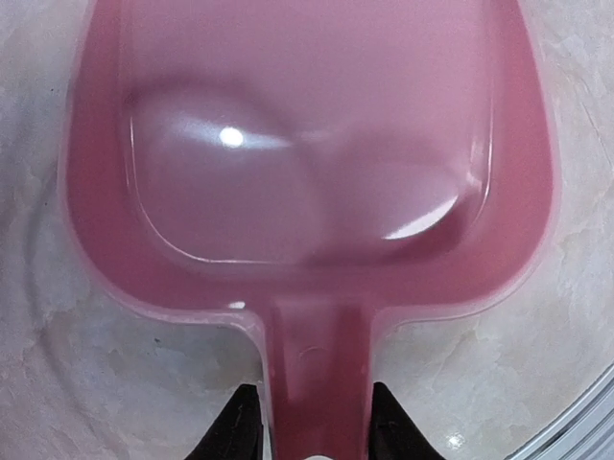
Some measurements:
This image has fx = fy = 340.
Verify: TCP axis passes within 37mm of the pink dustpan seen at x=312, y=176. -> No.
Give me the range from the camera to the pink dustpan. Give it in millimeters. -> That's 103mm.
